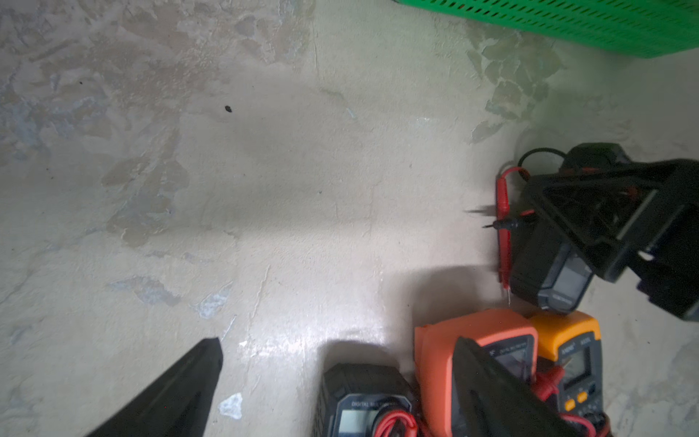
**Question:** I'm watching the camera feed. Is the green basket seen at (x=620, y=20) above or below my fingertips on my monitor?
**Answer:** above

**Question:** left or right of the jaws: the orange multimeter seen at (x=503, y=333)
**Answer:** right

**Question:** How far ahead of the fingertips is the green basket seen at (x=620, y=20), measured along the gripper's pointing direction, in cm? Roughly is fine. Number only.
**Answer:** 16

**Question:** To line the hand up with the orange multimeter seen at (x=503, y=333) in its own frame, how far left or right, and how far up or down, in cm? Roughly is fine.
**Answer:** 11 to the right, 5 down

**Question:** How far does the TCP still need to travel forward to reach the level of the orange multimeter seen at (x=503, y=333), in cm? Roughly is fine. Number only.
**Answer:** 5

